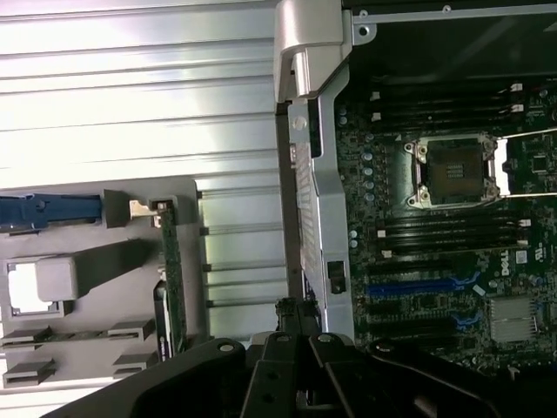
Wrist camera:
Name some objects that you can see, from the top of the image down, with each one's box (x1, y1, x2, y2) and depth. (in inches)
1. open computer chassis: [275, 0, 557, 374]; 13.8 in
2. green computer motherboard: [335, 78, 557, 375]; 13.9 in
3. metal CPU socket: [404, 134, 499, 209]; 13.8 in
4. green circuit board card: [158, 202, 187, 355]; 12.1 in

